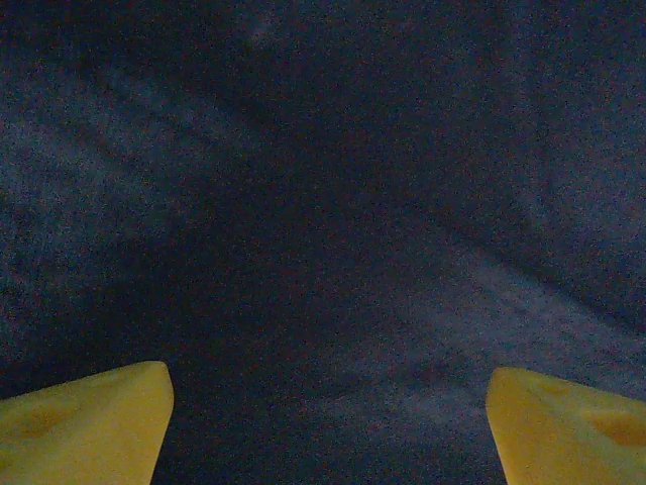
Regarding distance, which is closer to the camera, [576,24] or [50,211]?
[50,211]

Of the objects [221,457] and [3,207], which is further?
[221,457]

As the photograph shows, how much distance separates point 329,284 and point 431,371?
0.218 ft

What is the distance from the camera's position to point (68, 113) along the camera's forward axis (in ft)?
0.340

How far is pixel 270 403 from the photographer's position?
13.9cm

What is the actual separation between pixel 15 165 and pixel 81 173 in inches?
0.57

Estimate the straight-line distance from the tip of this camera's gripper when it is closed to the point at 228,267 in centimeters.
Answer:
5.4

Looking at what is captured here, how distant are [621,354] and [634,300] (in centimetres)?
3.4

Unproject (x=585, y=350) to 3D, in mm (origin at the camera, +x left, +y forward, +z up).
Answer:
(-149, 221, -61)

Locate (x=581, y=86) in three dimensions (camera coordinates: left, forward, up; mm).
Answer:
(-130, 195, 78)

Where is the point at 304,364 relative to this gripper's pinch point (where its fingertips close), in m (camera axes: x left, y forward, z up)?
(0.008, 0.050, -0.010)

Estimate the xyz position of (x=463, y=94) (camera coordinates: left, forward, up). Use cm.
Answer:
(-5.9, 16.3, 6.1)

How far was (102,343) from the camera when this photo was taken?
0.113 m

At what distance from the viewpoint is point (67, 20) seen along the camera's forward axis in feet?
0.332

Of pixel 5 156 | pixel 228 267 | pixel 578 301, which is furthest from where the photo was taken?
pixel 578 301

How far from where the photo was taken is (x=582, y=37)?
0.626 ft

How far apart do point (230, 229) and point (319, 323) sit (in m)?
0.048

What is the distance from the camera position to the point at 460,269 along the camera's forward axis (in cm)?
17.2

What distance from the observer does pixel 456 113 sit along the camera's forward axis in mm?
162

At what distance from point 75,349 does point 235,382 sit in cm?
4.9

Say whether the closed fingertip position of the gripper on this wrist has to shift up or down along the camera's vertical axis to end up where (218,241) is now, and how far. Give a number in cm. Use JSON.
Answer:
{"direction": "up", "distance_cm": 3.4}

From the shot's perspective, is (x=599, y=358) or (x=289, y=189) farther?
(x=599, y=358)

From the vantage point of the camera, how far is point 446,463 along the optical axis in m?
0.182

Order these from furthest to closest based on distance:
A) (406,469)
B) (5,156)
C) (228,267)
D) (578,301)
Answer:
1. (578,301)
2. (406,469)
3. (228,267)
4. (5,156)

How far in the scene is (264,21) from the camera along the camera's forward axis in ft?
0.405

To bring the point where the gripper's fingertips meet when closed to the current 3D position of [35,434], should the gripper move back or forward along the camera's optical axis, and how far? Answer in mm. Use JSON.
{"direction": "back", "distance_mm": 31}
